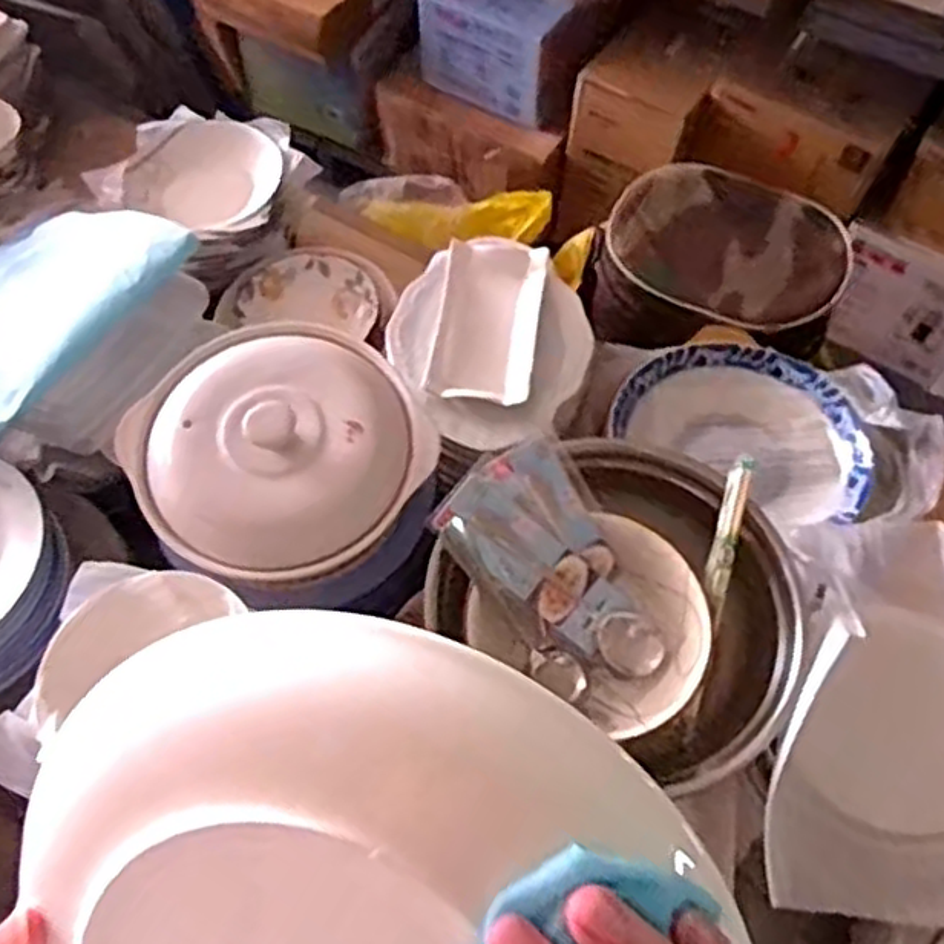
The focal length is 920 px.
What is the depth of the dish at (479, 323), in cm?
90.8
